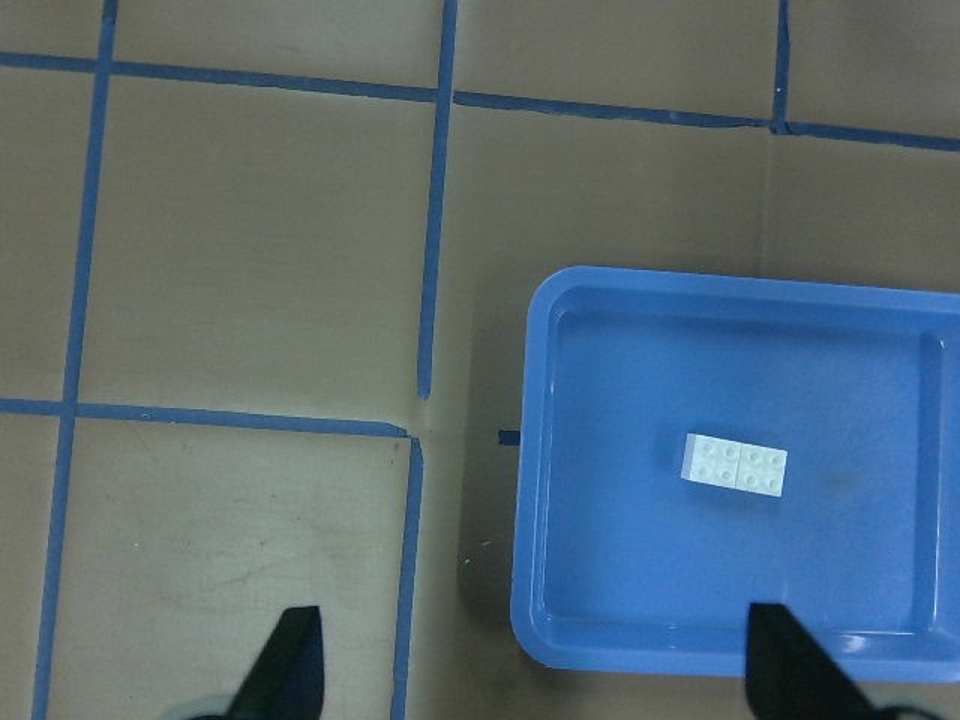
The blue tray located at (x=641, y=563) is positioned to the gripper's right.
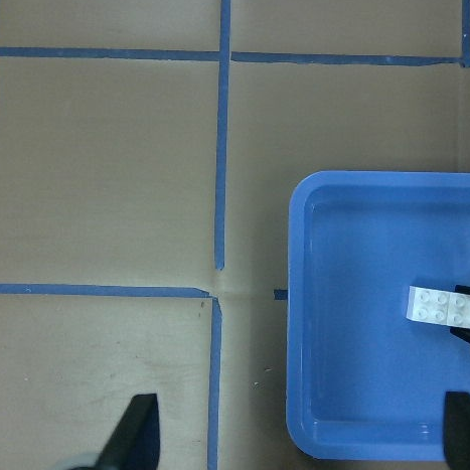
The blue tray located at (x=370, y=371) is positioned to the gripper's right.
